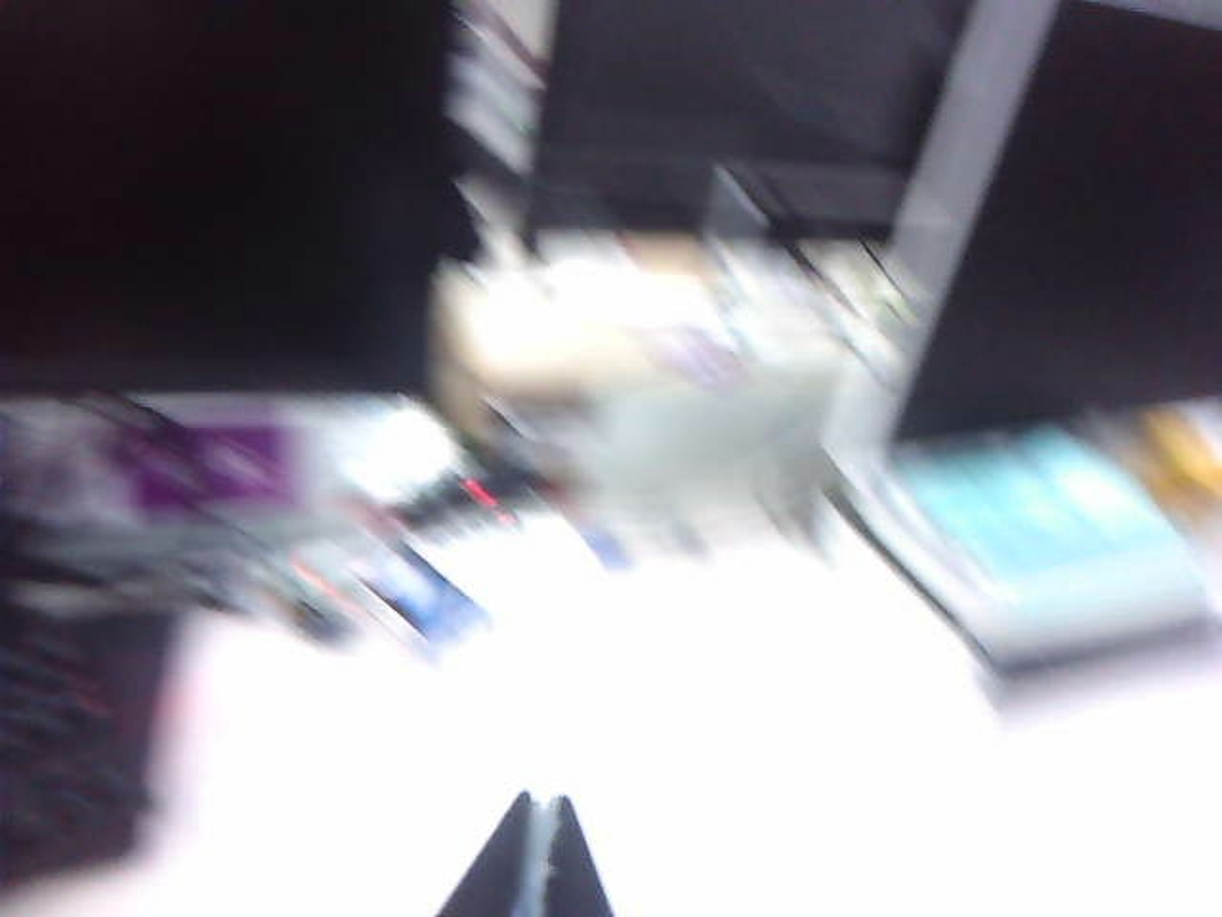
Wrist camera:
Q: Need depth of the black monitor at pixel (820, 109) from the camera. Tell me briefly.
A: Looks like 103.3 cm.
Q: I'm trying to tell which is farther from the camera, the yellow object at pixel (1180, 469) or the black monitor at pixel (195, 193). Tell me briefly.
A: The yellow object lies farther out.
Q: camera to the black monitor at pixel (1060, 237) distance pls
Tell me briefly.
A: Approximately 54.6 cm.
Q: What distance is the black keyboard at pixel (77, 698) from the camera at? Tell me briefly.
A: Around 48.9 cm.
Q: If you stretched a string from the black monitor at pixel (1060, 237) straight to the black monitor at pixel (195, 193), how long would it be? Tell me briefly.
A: roughly 48.6 cm
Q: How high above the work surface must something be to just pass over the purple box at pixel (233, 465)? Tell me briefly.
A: Its top is 13.2 cm up.
